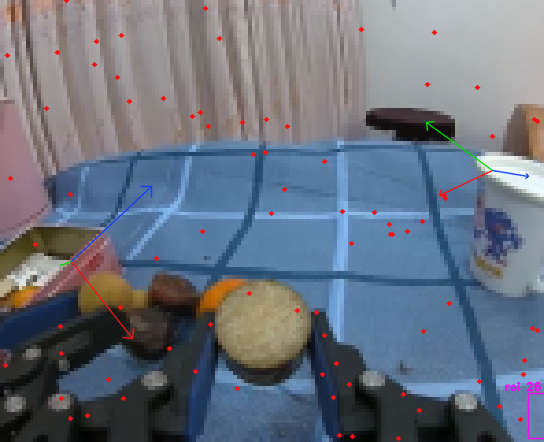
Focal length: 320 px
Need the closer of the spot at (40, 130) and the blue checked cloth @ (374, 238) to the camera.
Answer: The blue checked cloth @ (374, 238)
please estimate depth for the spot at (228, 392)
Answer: 16.3cm
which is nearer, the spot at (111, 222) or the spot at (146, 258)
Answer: The spot at (146, 258)
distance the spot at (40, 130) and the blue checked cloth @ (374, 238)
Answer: 111.2cm
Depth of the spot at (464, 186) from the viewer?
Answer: 31.5cm
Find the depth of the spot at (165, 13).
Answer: 109.1cm
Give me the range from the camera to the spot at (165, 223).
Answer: 35.5cm
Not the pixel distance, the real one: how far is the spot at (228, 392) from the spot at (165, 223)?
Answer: 23.7cm
